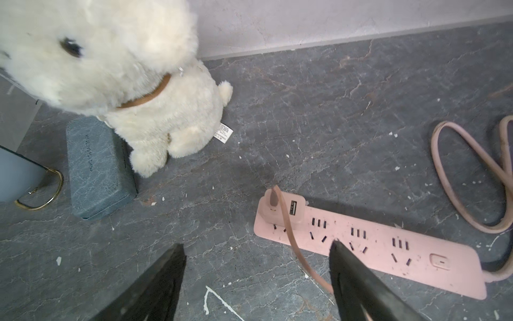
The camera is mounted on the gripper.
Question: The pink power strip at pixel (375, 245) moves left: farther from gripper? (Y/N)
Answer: N

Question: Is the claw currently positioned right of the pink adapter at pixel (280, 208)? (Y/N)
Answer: N

